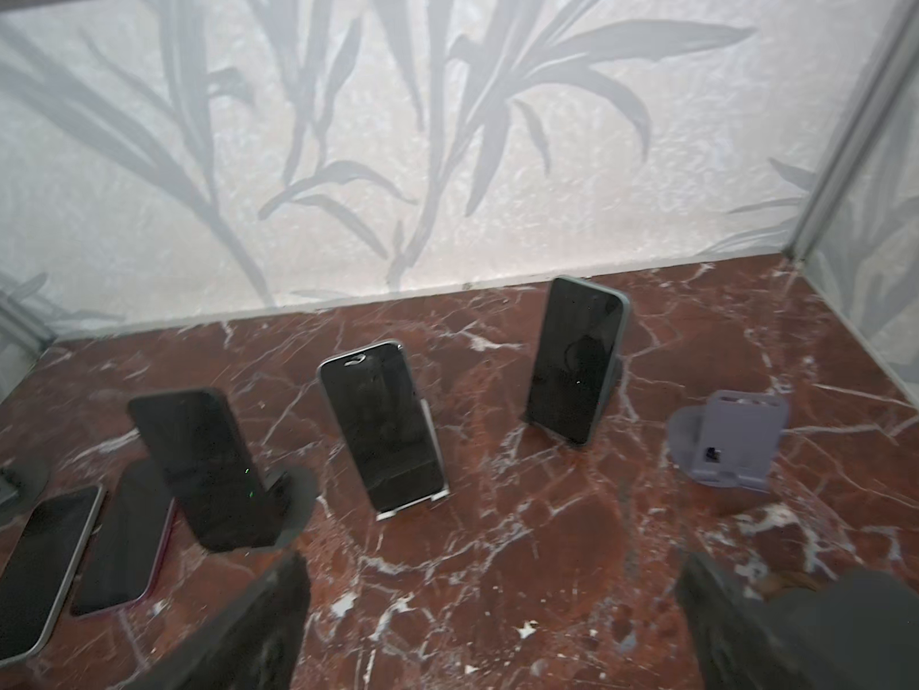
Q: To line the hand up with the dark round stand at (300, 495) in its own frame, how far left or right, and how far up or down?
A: Left 19.3 centimetres and down 22.2 centimetres
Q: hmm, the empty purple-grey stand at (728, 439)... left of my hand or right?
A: Right
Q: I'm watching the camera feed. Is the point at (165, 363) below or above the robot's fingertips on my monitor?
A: Above
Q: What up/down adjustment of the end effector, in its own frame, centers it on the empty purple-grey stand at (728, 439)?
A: Down 12.4 centimetres
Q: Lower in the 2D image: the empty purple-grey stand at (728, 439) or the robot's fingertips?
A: The robot's fingertips
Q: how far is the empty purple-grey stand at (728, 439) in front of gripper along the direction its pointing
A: Approximately 19.7 centimetres
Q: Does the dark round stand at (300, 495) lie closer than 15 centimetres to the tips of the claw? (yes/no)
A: No
